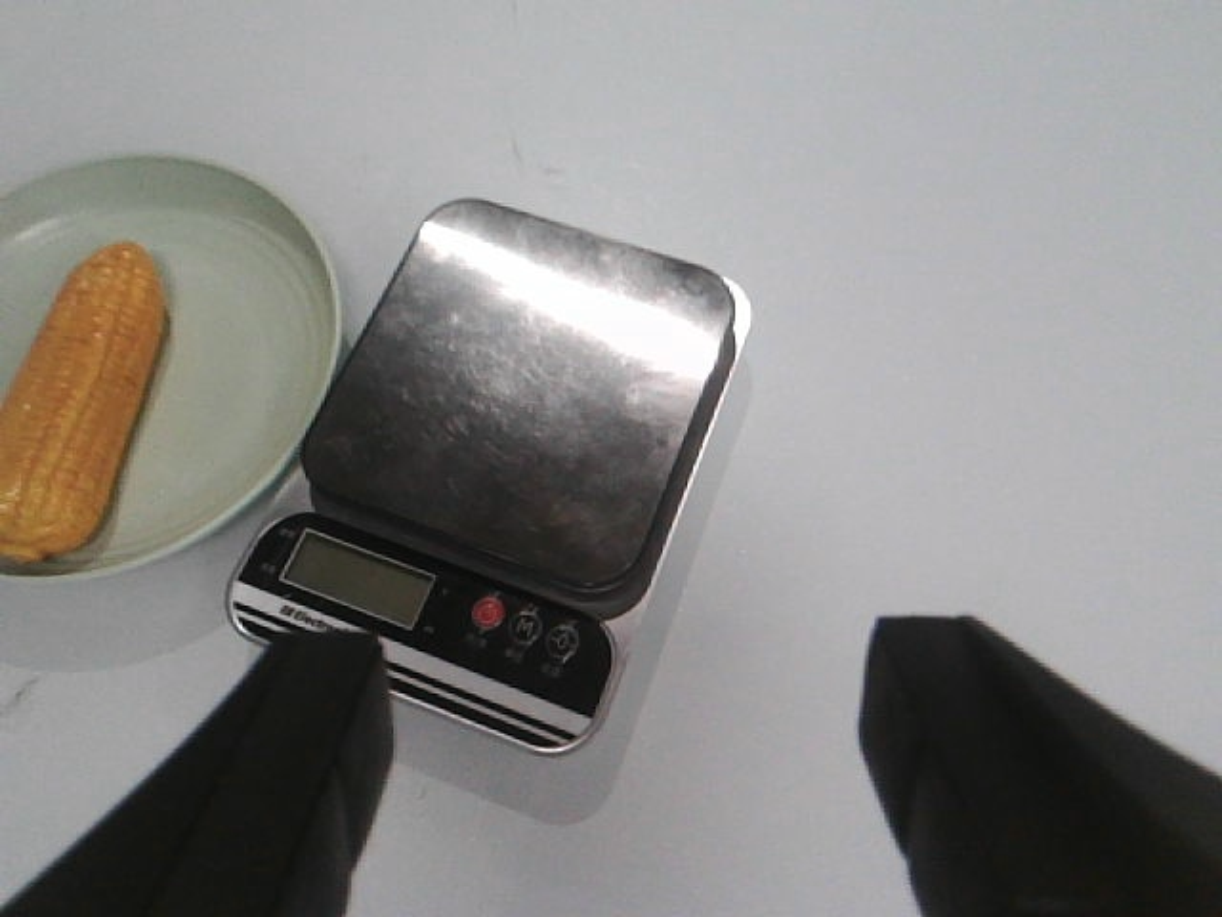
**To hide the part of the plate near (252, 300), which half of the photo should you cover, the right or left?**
Left

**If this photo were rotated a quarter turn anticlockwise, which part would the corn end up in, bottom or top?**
Bottom

